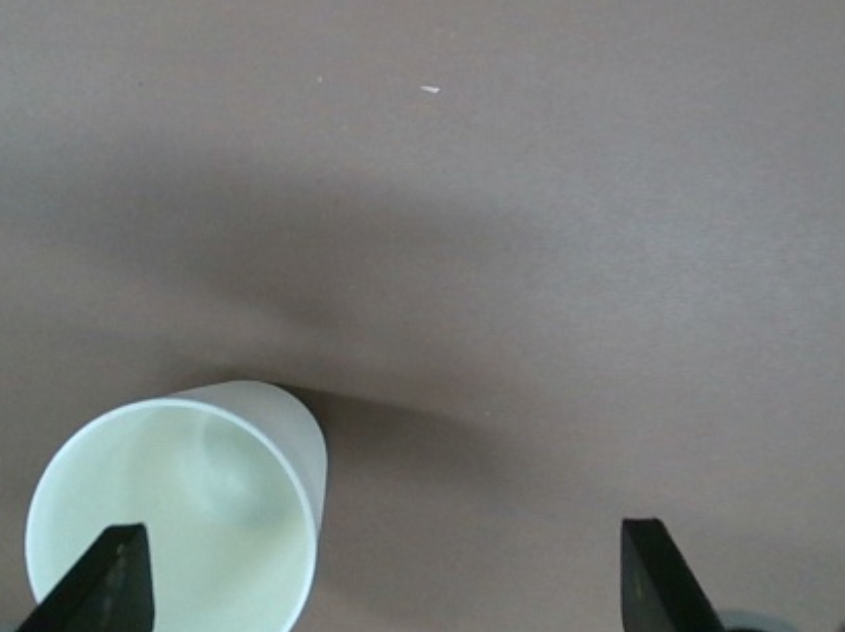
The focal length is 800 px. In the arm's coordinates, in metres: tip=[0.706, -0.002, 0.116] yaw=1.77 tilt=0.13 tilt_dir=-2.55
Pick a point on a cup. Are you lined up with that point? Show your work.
Cup: at (219, 466)
Going straight down, the gripper lands at: (420, 412)
Error right in the picture: about -0.072 m
Error up in the picture: about -0.019 m
Picture right, in the arm's axes = (cos(yaw), sin(yaw)) = (cos(1.77), sin(1.77)) = (-0.198, 0.980)
Picture up, in the arm's axes = (-sin(yaw), cos(yaw)) = (-0.980, -0.198)
Move = error right * picture right + error up * picture up = -0.072 * (-0.198, 0.980) + (-0.019) * (-0.980, -0.198) = (0.033, -0.067) m
New position = tip + move = (0.706, -0.002) + (0.033, -0.067) = (0.739, -0.069) m
Length of the move = sqrt(0.033^2 + (-0.067)^2) = 0.075 m
Lined up (within 0.02 m)? 0.075 >= 0.02, so no
